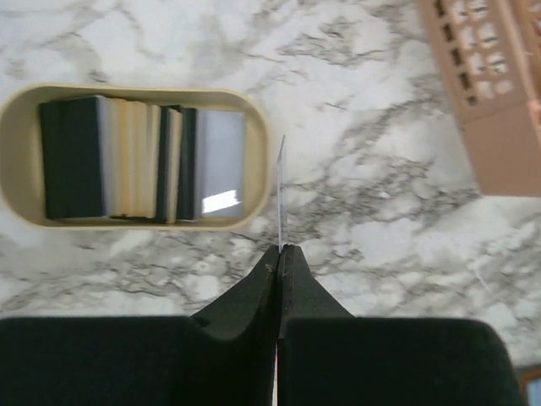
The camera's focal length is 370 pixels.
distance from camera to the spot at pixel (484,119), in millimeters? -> Depth: 276 mm.
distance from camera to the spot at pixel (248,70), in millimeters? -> Depth: 308 mm.
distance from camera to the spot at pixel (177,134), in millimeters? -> Depth: 284 mm.
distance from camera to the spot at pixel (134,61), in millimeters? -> Depth: 307 mm.
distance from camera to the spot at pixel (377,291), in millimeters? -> Depth: 317 mm.
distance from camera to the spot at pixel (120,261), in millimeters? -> Depth: 311 mm.
